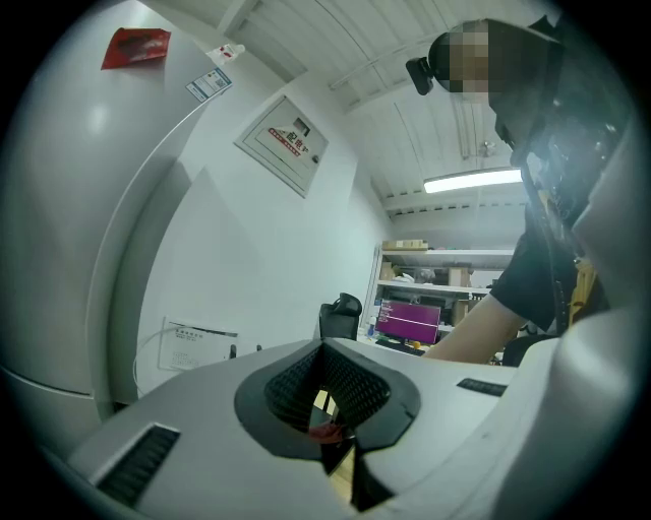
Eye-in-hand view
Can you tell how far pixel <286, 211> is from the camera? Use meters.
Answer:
0.779 meters
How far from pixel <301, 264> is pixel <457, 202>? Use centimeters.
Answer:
248.5 centimeters
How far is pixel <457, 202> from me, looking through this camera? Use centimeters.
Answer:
180.5 centimeters
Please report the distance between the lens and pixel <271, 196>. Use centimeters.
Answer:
70.8 centimeters
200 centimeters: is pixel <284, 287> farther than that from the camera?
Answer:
no
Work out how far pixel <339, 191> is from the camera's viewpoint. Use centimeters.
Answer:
111.5 centimeters
